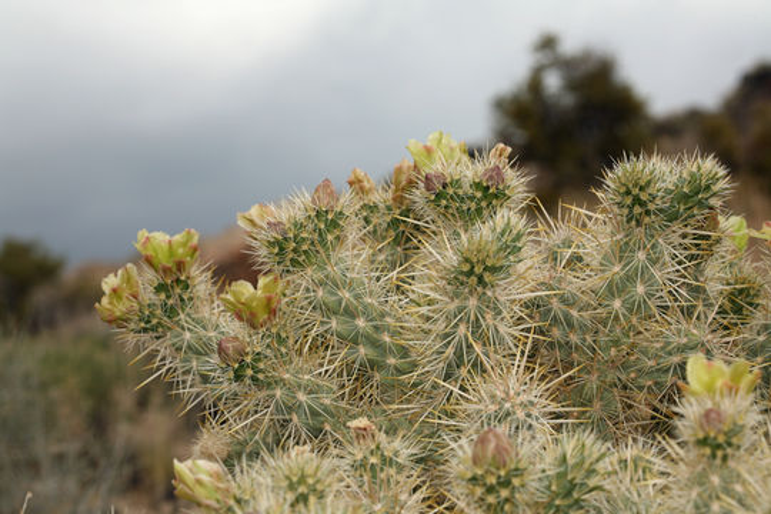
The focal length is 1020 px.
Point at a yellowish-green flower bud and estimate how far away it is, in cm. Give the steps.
Position in the image: (718, 377)
Edge pixels: (686, 373), (758, 379)
Size in the image = √((758 − 686)² + (379 − 373)²) = 72 px
Physical size ≈ 3.5 cm
Depth = focal length × physical size / size in the image = 1020 × 3.5 / 72 = 49.6 cm
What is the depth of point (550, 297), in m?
0.61
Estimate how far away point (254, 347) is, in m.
0.58
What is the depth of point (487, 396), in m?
0.54
